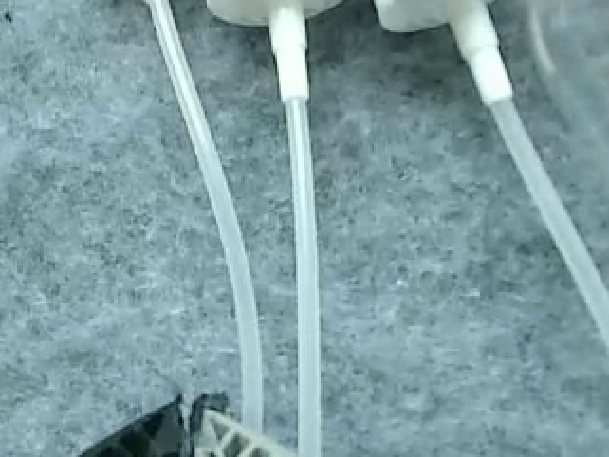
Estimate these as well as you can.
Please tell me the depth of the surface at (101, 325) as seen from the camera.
Approximately 13.7 cm.
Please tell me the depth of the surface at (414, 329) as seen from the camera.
Approximately 13.4 cm.
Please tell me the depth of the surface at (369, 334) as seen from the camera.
Approximately 13.4 cm.
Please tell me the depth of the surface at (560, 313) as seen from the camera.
Approximately 13.3 cm.
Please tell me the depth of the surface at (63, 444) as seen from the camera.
Approximately 13.5 cm.
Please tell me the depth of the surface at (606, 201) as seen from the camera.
Approximately 13.5 cm.
